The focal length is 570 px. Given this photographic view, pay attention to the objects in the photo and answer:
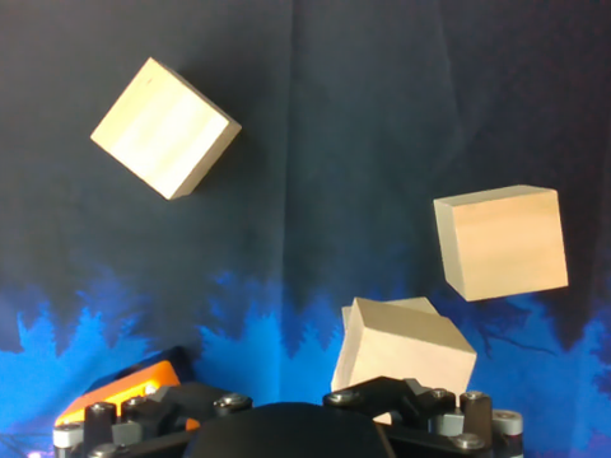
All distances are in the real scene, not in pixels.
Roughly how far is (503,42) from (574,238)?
14.3cm

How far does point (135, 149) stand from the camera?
34.2 centimetres

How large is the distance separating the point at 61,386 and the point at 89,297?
0.07 m

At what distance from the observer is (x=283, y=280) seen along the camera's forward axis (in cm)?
41.1

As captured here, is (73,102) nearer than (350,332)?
No

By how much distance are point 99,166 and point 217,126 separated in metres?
0.11

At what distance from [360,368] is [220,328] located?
15.1 cm

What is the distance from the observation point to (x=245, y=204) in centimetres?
40.4

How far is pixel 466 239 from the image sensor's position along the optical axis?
1.133 ft

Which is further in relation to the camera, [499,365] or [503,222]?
[499,365]

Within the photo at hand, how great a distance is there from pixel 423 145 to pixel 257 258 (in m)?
0.14

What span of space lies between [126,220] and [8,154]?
0.09 meters

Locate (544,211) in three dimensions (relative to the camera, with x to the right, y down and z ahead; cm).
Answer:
(14.0, -1.0, 34.1)

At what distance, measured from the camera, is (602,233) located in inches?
15.81

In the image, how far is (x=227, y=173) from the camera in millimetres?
401

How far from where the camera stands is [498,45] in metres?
0.39

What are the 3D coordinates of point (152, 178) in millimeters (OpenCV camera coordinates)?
(-92, -30, 344)

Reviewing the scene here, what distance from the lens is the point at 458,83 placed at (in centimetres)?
39.0

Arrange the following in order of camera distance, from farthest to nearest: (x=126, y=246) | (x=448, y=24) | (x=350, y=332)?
(x=126, y=246) > (x=448, y=24) > (x=350, y=332)

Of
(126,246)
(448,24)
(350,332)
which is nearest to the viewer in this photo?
(350,332)

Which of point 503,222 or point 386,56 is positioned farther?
point 386,56

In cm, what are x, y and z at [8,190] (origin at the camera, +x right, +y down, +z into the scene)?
(-21.0, -2.7, 40.5)

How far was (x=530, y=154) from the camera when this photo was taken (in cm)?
39.5
